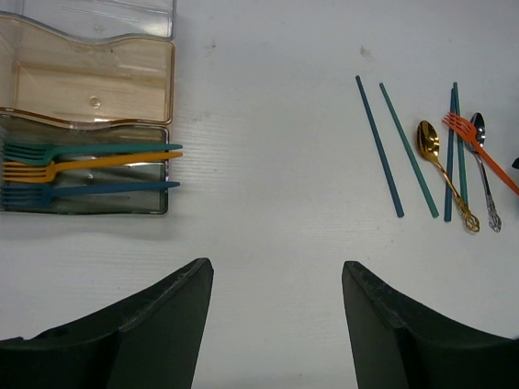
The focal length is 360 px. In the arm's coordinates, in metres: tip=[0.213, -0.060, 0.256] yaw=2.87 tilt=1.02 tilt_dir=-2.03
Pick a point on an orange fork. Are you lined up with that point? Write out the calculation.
Orange fork: pixel (482, 152)
Where the gripper would land if lowered straight down: (218, 266)
Gap right in the image: about 0.348 m
Gap up in the image: about 0.155 m
Image right, in the arm's axes = (cos(yaw), sin(yaw)) = (cos(2.87), sin(2.87)) = (-0.963, 0.268)
Image up, in the arm's axes = (-sin(yaw), cos(yaw)) = (-0.268, -0.963)
Move = gap right * image right + gap up * image up = 0.348 * (-0.963, 0.268) + 0.155 * (-0.268, -0.963) = (-0.377, -0.056) m
Target = tip + move = (0.213, -0.060) + (-0.377, -0.056) = (-0.164, -0.116) m
Distance to move = sqrt((-0.377)^2 + (-0.056)^2) = 0.381 m
Lined up (within 0.02 m)? 0.381 >= 0.02, so no
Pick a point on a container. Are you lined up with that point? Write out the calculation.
Container: pixel (87, 69)
Where the gripper would land if lowered straight down: (218, 266)
Gap right in the image: about -0.138 m
Gap up in the image: about 0.197 m
Image right, in the arm's axes = (cos(yaw), sin(yaw)) = (cos(2.87), sin(2.87)) = (-0.963, 0.268)
Image up, in the arm's axes = (-sin(yaw), cos(yaw)) = (-0.268, -0.963)
Move = gap right * image right + gap up * image up = -0.138 * (-0.963, 0.268) + 0.197 * (-0.268, -0.963) = (0.080, -0.227) m
Target = tip + move = (0.213, -0.060) + (0.080, -0.227) = (0.293, -0.287) m
Distance to move = sqrt(0.080^2 + (-0.227)^2) = 0.241 m
Lined up (within 0.02 m)? 0.241 >= 0.02, so no
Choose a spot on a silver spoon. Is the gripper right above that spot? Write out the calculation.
Silver spoon: pixel (485, 175)
Where the gripper would land if lowered straight down: (218, 266)
Gap right in the image: about 0.355 m
Gap up in the image: about 0.124 m
Image right, in the arm's axes = (cos(yaw), sin(yaw)) = (cos(2.87), sin(2.87)) = (-0.963, 0.268)
Image up, in the arm's axes = (-sin(yaw), cos(yaw)) = (-0.268, -0.963)
Move = gap right * image right + gap up * image up = 0.355 * (-0.963, 0.268) + 0.124 * (-0.268, -0.963) = (-0.375, -0.024) m
Target = tip + move = (0.213, -0.060) + (-0.375, -0.024) = (-0.162, -0.084) m
Distance to move = sqrt((-0.375)^2 + (-0.024)^2) = 0.376 m
Lined up (within 0.02 m)? 0.376 >= 0.02, so no
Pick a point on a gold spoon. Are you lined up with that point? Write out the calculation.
Gold spoon: pixel (445, 175)
Where the gripper would land if lowered straight down: (218, 266)
Gap right in the image: about 0.288 m
Gap up in the image: about 0.119 m
Image right, in the arm's axes = (cos(yaw), sin(yaw)) = (cos(2.87), sin(2.87)) = (-0.963, 0.268)
Image up, in the arm's axes = (-sin(yaw), cos(yaw)) = (-0.268, -0.963)
Move = gap right * image right + gap up * image up = 0.288 * (-0.963, 0.268) + 0.119 * (-0.268, -0.963) = (-0.309, -0.037) m
Target = tip + move = (0.213, -0.060) + (-0.309, -0.037) = (-0.096, -0.097) m
Distance to move = sqrt((-0.309)^2 + (-0.037)^2) = 0.311 m
Lined up (within 0.02 m)? 0.311 >= 0.02, so no
